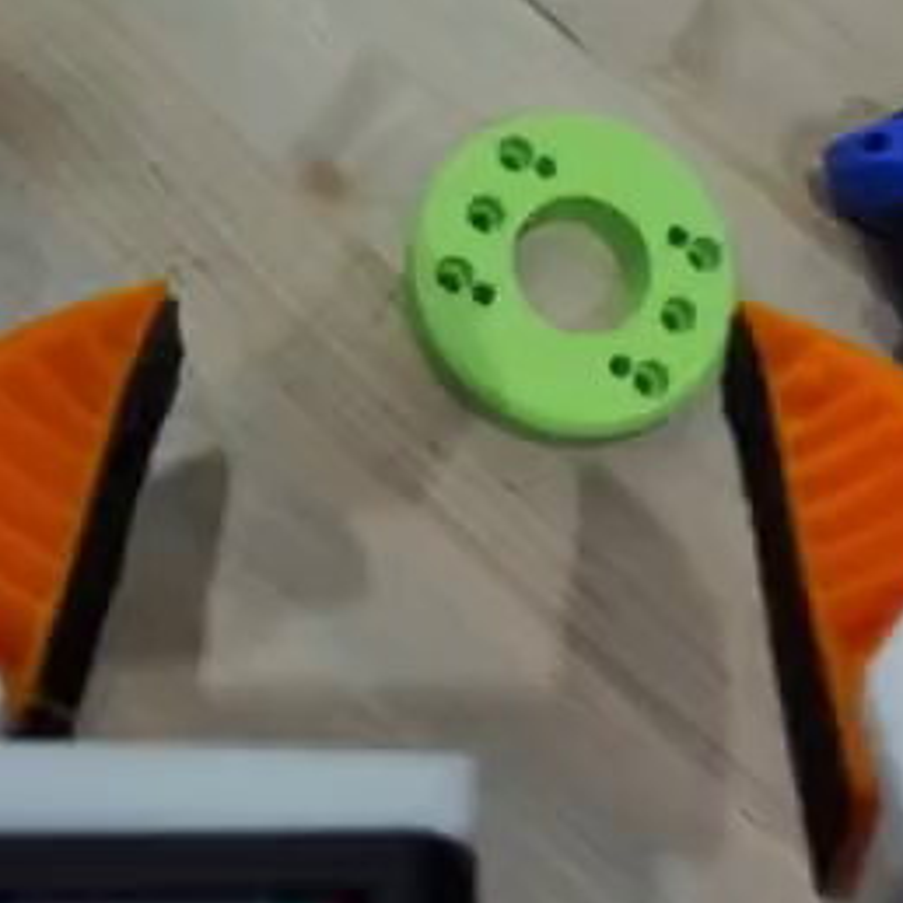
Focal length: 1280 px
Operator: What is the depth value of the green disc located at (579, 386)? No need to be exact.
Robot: approximately 32cm
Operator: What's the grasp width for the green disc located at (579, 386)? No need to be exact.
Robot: approximately 9cm
